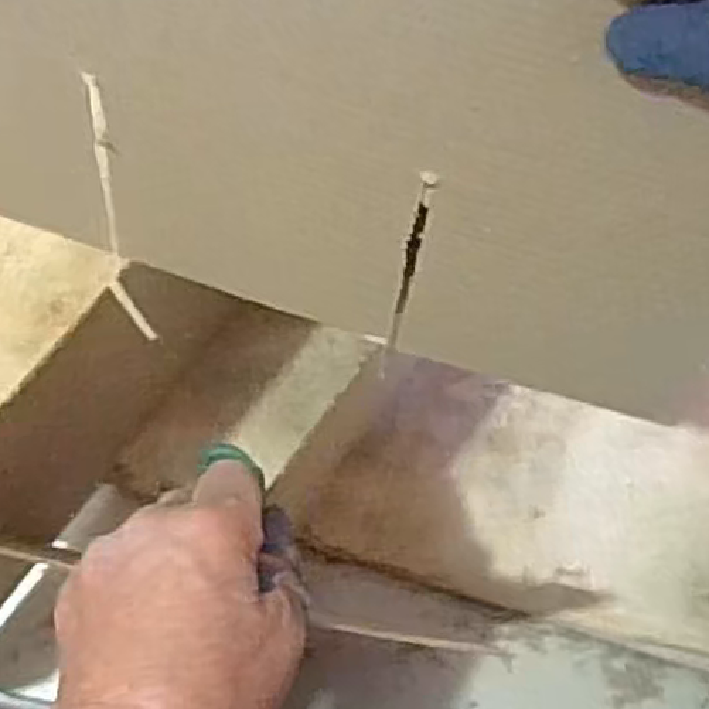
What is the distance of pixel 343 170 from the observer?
1.016 ft

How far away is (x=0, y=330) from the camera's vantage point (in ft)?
1.835

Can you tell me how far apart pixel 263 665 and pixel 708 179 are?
0.623 ft

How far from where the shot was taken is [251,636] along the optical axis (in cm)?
30.8

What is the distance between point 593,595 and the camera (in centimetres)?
52.4

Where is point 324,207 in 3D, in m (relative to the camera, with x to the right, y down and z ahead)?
(-0.010, -0.049, 0.326)

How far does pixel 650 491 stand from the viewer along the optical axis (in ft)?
1.734

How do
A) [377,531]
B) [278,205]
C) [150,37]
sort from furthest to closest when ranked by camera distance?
1. [377,531]
2. [278,205]
3. [150,37]

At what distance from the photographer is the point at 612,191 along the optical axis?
0.288m

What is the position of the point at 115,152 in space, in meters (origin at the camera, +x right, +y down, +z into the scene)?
(-0.082, -0.069, 0.332)

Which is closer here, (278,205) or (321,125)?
(321,125)

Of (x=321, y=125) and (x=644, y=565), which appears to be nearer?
(x=321, y=125)

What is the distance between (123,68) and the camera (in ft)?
0.975

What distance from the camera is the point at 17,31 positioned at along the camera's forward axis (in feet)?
0.966

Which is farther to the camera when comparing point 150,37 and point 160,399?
point 160,399

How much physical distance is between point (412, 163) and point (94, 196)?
0.126 m

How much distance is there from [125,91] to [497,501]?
1.002 ft

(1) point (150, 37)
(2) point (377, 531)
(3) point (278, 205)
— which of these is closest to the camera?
(1) point (150, 37)

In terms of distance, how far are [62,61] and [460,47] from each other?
5.06 inches

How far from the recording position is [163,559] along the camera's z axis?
0.317 meters

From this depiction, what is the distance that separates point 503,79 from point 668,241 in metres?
0.075

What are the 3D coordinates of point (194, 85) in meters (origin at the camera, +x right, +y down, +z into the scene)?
(-0.049, -0.083, 0.297)
